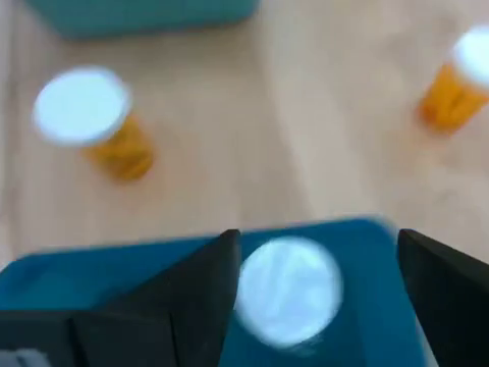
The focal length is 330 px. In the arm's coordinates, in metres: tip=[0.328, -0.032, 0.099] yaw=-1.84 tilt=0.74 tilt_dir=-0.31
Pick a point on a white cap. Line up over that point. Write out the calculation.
White cap: at (287, 287)
Spot straight below the gripper: (306, 260)
Gap right in the picture ≈ -0.008 m
Gap up in the picture ≈ -0.012 m
Picture right, in the arm's axes = (cos(yaw), sin(yaw)) = (cos(-1.84), sin(-1.84)) = (-0.266, -0.964)
Picture up, in the arm's axes = (-sin(yaw), cos(yaw)) = (0.964, -0.266)
Move = gap right * picture right + gap up * picture up = -0.008 * (-0.266, -0.964) + (-0.012) * (0.964, -0.266) = (-0.009, 0.011) m
New position = tip + move = (0.328, -0.032) + (-0.009, 0.011) = (0.319, -0.021) m
Length of the move = sqrt((-0.009)^2 + 0.011^2) = 0.014 m
Already lined up (within 0.02 m)? 0.014 < 0.02, so yes
